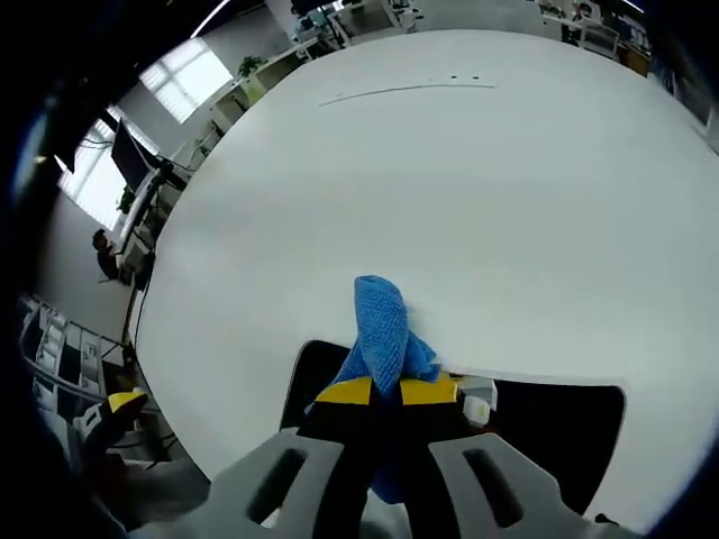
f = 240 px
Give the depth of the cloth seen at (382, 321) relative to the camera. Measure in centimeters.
11.3 cm
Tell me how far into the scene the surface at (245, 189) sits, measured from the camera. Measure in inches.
11.9 in
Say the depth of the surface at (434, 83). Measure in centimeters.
26.7 cm
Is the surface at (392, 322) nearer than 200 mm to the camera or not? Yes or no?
Yes
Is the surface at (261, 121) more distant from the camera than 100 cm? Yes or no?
No
